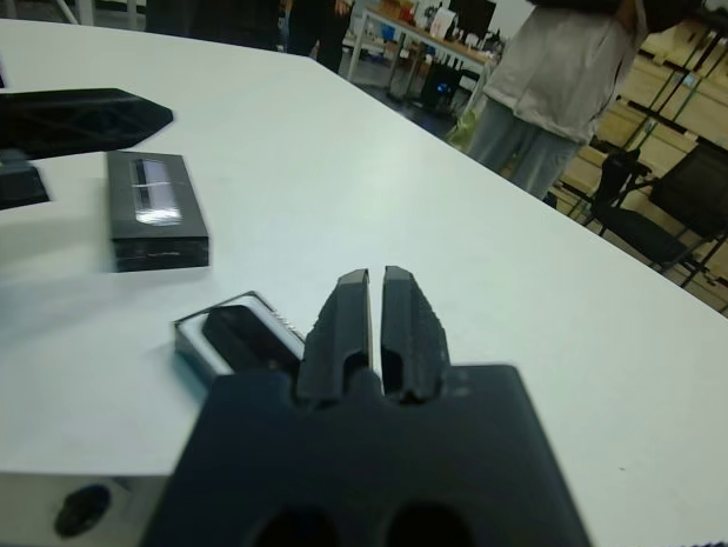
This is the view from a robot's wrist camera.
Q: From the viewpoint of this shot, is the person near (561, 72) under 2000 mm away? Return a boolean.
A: True
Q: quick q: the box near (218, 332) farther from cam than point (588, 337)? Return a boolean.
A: False
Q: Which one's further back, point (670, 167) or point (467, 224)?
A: In terms of distance to the camera, between point (670, 167) and point (467, 224) the larger belongs to point (670, 167).
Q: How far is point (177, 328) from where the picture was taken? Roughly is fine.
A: The distance from the camera to point (177, 328) is 177 mm.
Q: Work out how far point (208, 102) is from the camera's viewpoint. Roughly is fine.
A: The range from the camera to point (208, 102) is 472 mm.
